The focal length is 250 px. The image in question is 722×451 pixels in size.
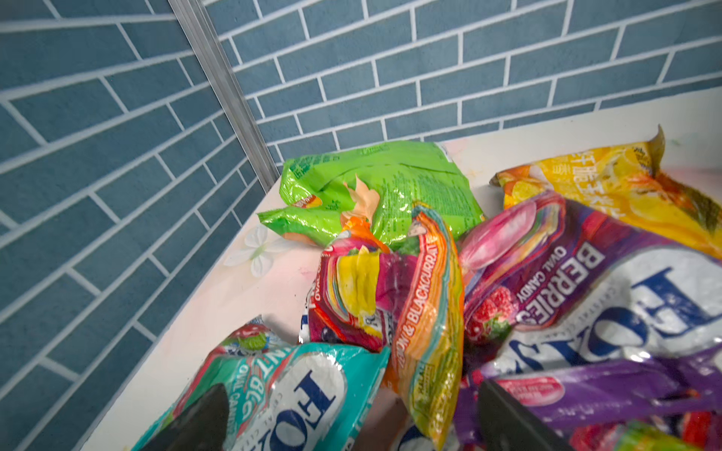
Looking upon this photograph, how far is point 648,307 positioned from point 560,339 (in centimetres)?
2.6

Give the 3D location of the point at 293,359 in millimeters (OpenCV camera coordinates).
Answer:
(-29, 53, 127)

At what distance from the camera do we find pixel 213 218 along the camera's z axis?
1.337 ft

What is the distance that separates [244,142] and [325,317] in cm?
43.0

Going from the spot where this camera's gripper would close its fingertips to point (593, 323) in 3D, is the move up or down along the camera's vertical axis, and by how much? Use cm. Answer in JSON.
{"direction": "up", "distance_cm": 2.5}

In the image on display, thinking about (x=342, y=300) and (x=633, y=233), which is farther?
(x=342, y=300)

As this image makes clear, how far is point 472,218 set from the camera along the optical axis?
0.676 ft

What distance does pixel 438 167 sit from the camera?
23.4 cm

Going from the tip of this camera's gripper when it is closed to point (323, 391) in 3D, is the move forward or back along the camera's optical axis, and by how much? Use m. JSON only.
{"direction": "forward", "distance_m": 0.024}

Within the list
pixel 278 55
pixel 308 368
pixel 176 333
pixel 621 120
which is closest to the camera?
pixel 308 368

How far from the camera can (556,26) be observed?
0.32 metres

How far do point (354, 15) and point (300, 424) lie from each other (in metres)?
0.44

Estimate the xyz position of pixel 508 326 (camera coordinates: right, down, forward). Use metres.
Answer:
(0.077, 0.037, 0.124)

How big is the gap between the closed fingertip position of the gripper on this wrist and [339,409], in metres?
0.03

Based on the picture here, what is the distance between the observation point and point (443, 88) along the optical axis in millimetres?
380

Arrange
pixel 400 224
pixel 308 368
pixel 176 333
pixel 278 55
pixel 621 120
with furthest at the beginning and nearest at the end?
pixel 278 55, pixel 621 120, pixel 176 333, pixel 400 224, pixel 308 368

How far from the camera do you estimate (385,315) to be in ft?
0.40

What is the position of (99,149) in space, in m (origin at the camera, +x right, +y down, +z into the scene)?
(-0.271, -0.098, 0.272)

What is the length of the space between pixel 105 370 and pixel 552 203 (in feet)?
1.35

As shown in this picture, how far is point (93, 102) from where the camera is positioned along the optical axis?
0.27 metres

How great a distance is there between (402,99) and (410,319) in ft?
1.28

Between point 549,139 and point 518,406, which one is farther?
point 549,139

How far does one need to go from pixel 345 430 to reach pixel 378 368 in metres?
0.03

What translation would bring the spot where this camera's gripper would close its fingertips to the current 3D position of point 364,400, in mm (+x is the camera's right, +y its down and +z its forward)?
(7, 12, 17)

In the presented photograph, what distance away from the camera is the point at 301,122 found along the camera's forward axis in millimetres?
457

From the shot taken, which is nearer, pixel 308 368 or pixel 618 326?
pixel 618 326

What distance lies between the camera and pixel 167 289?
0.33 metres
